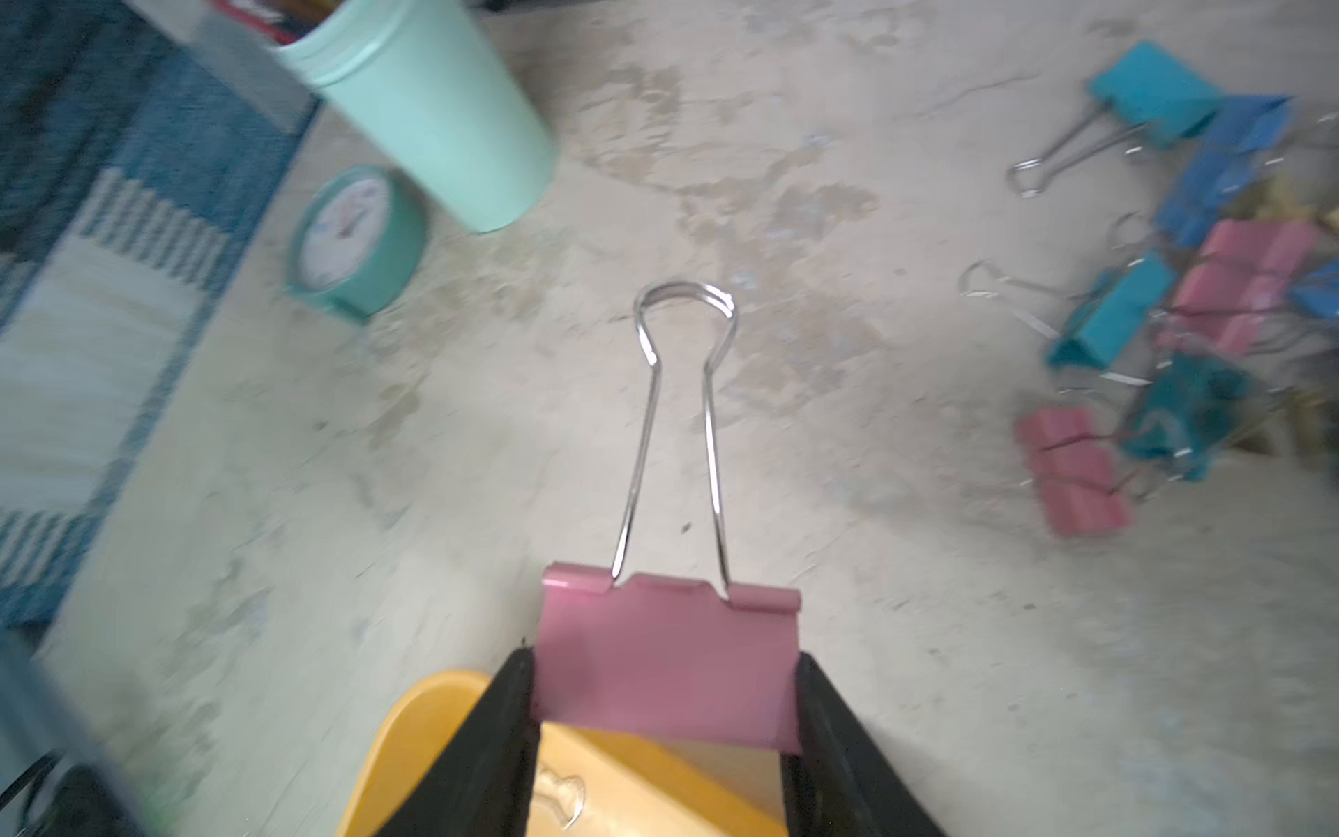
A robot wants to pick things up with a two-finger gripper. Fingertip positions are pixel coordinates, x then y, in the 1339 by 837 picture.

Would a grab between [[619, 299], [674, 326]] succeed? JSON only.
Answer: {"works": true}

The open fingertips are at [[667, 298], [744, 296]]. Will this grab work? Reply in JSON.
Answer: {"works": false, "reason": "finger_hits_object"}

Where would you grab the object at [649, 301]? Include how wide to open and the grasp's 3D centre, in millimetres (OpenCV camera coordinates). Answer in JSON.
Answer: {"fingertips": [[625, 315], [750, 306]], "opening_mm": 84, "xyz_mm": [15, -62, 304]}

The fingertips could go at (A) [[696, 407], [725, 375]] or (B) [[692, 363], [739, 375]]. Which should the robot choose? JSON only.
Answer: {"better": "B", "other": "slips"}

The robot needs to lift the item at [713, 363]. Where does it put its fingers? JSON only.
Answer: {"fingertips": [[680, 434], [744, 430]]}

